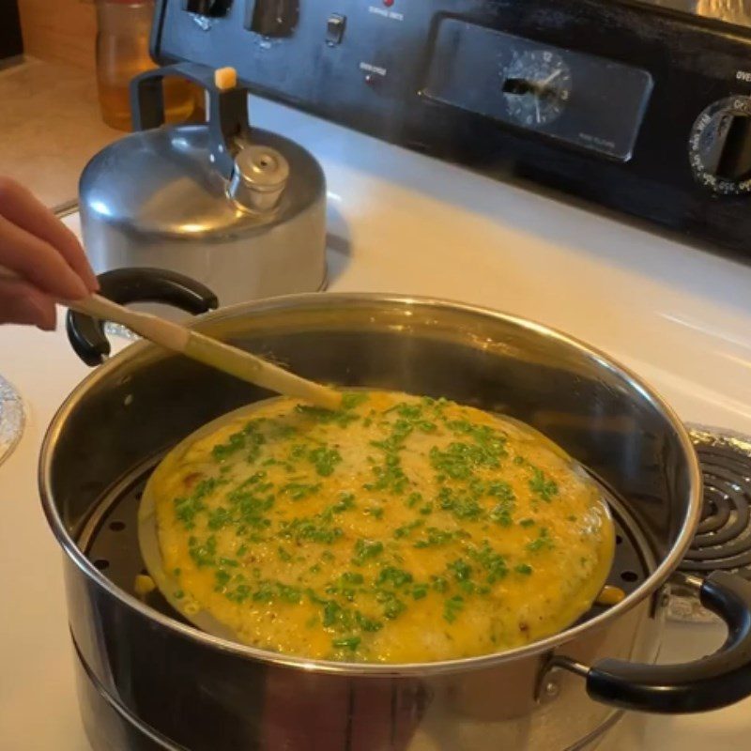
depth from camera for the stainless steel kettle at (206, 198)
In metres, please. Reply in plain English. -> Along the camera's viewing axis, the stainless steel kettle at (206, 198) is 1.277 m out.
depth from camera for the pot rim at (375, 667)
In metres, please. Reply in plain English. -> Along the camera's viewing axis, the pot rim at (375, 667) is 0.856 m out.
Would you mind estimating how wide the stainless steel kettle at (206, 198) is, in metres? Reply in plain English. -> In reality, the stainless steel kettle at (206, 198) is 0.191 m wide.
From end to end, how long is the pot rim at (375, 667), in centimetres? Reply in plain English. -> The real-world length of the pot rim at (375, 667) comes to approximately 36.9 cm.
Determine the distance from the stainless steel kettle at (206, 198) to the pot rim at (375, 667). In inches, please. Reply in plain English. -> The stainless steel kettle at (206, 198) and the pot rim at (375, 667) are 20.8 in apart.
